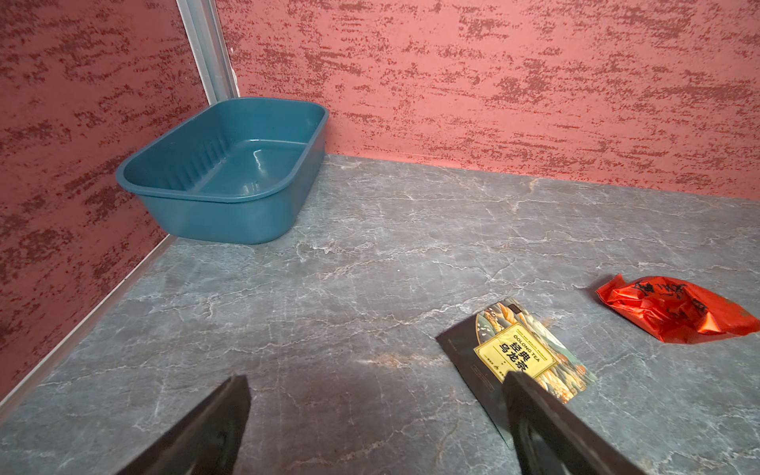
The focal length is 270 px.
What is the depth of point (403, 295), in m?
0.244
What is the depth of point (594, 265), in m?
0.284
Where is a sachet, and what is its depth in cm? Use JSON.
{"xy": [519, 350], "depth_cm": 20.8}
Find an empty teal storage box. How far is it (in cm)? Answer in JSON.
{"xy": [222, 218], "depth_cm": 24.5}
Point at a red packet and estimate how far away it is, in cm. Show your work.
Location: (673, 308)
Opposite edges: (665, 342), (689, 282)
Size in pixels = √((689 − 665)² + (342 − 282)²) = 65 px
Real size ≈ 5.1 cm
Distance from the camera = focal length × real size ÷ size in pixels = 270 × 5.1 ÷ 65 = 21.2 cm
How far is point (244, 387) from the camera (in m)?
0.093
